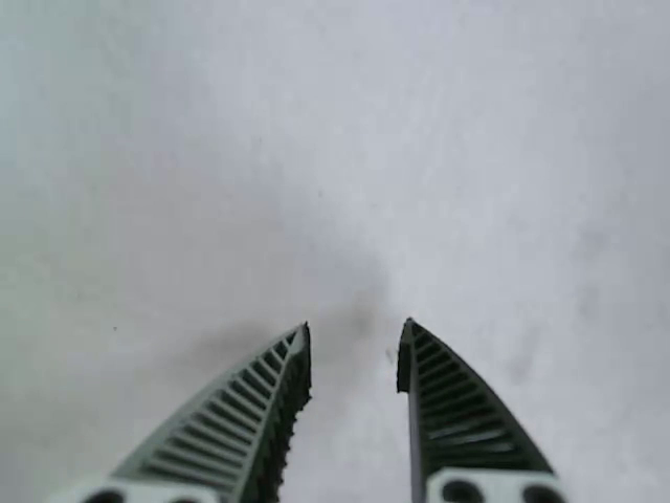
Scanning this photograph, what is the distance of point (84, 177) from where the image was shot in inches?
5.35

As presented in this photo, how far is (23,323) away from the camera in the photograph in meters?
0.14

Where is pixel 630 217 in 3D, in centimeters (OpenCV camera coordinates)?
(8.7, -1.0, 13.9)

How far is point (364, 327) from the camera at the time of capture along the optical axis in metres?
0.14

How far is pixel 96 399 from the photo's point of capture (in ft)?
0.44

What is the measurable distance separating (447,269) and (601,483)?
0.08 meters

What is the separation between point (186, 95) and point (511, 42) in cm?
9.6

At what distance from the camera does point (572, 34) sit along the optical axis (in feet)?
0.46

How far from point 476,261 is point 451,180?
0.03 m

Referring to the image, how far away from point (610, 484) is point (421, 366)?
0.09 m

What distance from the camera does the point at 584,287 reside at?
0.453 ft

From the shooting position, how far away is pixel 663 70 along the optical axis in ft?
0.46

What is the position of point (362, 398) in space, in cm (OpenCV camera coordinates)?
(0.8, 4.2, 13.6)

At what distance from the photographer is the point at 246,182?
137 millimetres

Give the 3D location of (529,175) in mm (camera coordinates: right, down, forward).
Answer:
(57, -22, 138)

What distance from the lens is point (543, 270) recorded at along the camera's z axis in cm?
13.8

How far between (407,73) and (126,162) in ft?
0.28

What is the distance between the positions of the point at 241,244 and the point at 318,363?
0.04 m
